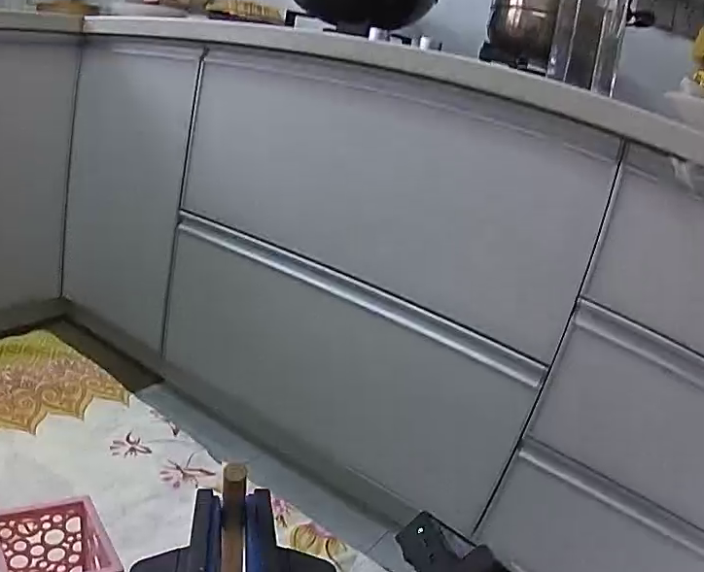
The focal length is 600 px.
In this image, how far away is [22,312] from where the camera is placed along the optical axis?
1.28m

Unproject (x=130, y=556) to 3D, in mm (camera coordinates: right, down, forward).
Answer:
(-181, 228, 443)

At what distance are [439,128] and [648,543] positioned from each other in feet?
2.19

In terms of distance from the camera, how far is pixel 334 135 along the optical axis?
36.15 inches

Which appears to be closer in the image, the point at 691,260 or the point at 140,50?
the point at 691,260

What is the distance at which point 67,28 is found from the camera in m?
1.11

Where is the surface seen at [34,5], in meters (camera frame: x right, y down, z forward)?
(-0.822, -0.812, 1.360)

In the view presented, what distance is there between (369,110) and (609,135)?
35.3 cm

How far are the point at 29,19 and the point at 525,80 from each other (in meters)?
0.96

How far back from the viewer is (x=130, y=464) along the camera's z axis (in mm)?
552

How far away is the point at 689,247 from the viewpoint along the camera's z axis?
67.8cm

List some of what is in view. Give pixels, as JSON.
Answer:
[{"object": "single bamboo chopstick", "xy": [230, 553]}, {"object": "pink perforated holder", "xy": [55, 567]}]

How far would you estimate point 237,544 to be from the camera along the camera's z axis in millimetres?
110

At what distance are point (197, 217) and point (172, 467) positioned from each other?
622 mm

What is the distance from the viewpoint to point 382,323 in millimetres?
934

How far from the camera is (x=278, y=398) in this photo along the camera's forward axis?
1072mm

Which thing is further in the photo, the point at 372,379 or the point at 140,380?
the point at 140,380
